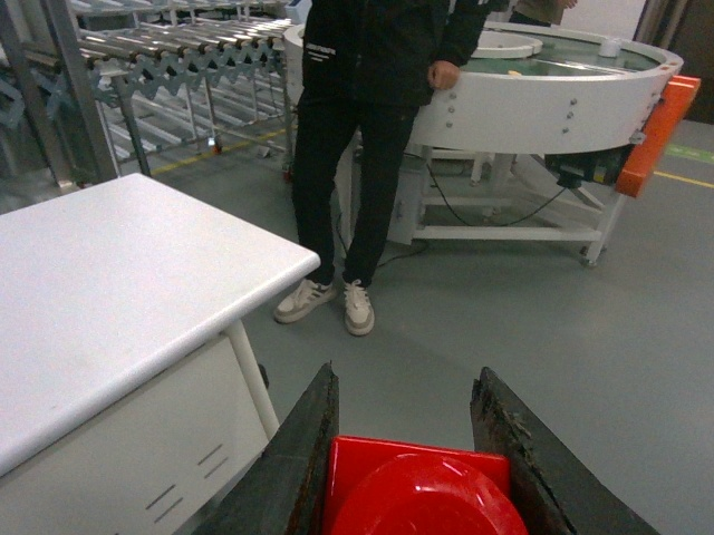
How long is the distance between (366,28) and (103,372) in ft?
3.641

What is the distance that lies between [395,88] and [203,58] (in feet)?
3.810

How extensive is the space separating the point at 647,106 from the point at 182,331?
1.745 metres

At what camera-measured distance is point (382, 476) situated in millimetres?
68

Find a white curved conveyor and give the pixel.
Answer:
[536,101]

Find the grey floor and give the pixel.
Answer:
(536, 300)

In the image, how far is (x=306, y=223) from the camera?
5.008 ft

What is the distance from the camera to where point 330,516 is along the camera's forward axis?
84mm

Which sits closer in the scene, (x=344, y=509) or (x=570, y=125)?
(x=344, y=509)

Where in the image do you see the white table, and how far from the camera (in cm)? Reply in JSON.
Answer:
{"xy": [112, 269], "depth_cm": 62.5}

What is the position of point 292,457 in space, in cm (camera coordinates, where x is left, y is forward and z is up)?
(1.1, 7.0, -2.8)

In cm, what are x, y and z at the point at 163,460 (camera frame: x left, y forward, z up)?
(30.8, 69.5, -28.1)

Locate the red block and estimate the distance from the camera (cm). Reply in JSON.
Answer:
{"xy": [417, 490], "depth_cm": 6.4}

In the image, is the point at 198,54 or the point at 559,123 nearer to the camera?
the point at 559,123

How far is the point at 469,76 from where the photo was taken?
1362 mm

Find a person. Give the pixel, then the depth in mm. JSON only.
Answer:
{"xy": [368, 133], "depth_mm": 1382}

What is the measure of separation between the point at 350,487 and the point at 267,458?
0.016 m

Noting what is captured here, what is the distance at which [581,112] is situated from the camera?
4.723ft

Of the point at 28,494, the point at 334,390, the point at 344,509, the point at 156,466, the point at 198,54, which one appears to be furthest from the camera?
the point at 198,54

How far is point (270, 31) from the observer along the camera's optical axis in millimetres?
2403

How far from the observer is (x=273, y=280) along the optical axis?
1.989 ft

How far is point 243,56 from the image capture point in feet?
7.071
